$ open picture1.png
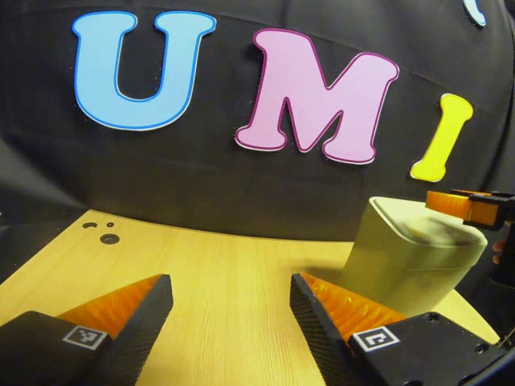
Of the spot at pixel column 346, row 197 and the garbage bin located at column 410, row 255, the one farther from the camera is the spot at pixel column 346, row 197.
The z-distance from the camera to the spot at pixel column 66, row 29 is 32.9 cm.
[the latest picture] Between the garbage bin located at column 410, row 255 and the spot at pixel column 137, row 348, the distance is 34.8 cm.
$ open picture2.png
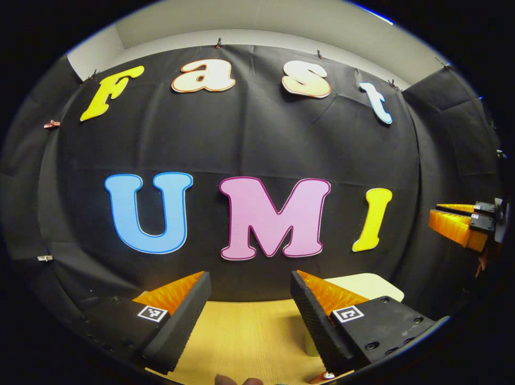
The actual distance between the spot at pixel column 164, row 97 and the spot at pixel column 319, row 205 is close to 67.0 cm.
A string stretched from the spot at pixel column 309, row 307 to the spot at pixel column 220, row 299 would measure 65.4 cm.
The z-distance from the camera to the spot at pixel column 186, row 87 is 44.9 cm.
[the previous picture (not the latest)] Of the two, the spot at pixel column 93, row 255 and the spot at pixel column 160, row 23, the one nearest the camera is the spot at pixel column 160, row 23.
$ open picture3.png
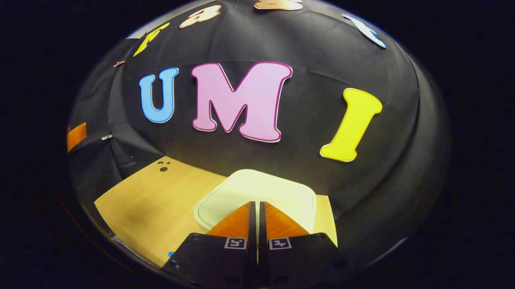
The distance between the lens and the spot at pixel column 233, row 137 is 49.5 cm.
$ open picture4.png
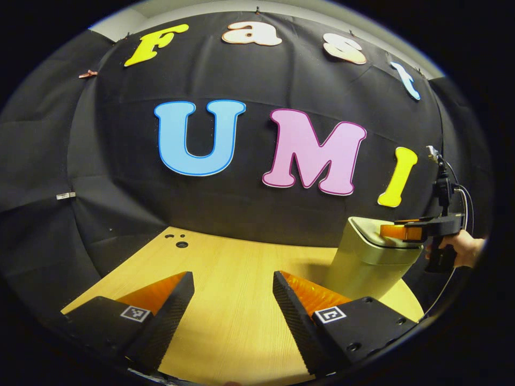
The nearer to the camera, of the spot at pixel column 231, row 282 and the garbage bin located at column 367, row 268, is the garbage bin located at column 367, row 268.
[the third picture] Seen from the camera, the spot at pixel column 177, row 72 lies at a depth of 35.6 cm.
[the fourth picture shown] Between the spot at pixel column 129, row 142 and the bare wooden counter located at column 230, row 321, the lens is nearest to the bare wooden counter located at column 230, row 321.
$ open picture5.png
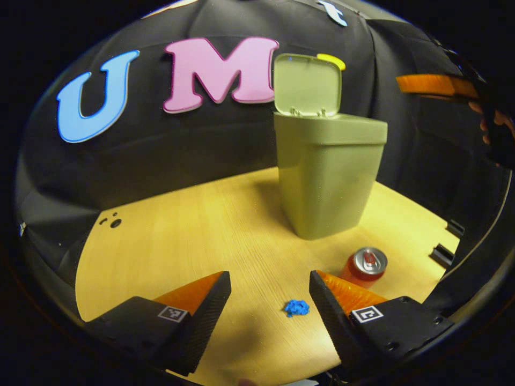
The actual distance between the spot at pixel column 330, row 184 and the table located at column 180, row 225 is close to 39.6 cm.
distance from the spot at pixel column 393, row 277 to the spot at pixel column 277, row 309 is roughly 24.2 cm
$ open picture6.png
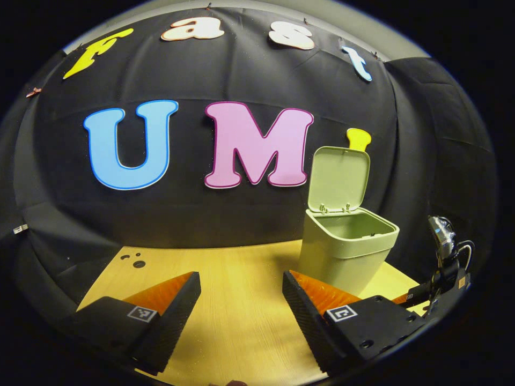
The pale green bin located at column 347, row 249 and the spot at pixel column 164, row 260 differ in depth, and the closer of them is the pale green bin located at column 347, row 249.
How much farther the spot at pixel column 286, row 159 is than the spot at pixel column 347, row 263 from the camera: 25.6 cm.
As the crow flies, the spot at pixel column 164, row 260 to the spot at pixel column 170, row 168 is 39.7 cm.
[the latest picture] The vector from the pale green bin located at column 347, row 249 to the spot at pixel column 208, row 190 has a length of 42.6 cm.
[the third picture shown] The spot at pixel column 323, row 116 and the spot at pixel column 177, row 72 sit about 58.6 cm from each other.
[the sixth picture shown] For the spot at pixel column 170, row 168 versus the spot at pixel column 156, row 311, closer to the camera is the spot at pixel column 156, row 311.
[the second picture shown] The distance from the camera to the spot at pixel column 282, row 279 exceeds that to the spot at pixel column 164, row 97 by 12.5 cm.
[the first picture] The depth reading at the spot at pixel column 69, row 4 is 29.5 cm.
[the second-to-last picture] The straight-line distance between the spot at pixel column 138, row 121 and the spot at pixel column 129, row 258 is 41.7 cm.
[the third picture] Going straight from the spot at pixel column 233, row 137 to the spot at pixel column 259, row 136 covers 10.9 cm.
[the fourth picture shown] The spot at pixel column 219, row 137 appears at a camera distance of 51.2 cm.
